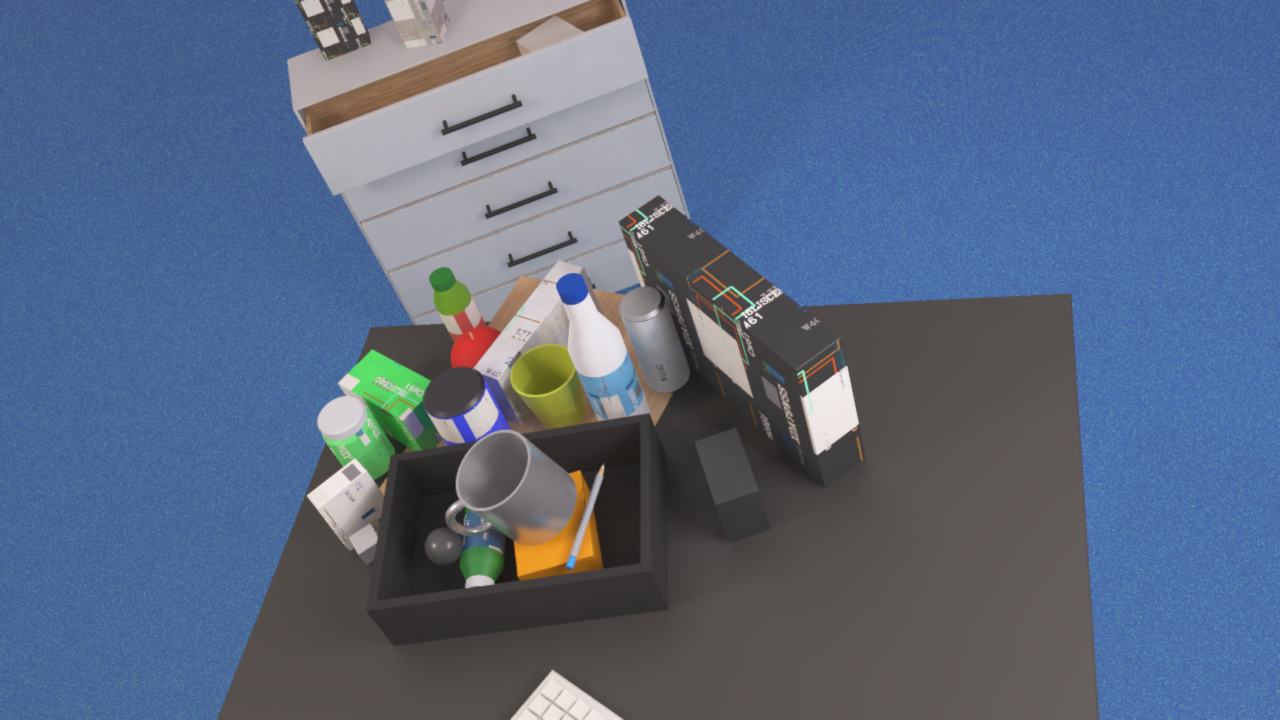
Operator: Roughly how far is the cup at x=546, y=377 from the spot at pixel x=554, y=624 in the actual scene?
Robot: 1.0 ft
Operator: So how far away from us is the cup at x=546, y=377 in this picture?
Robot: 5.0 ft
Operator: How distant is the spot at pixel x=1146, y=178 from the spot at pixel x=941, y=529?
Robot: 5.5 ft
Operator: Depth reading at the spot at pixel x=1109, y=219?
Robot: 8.6 ft
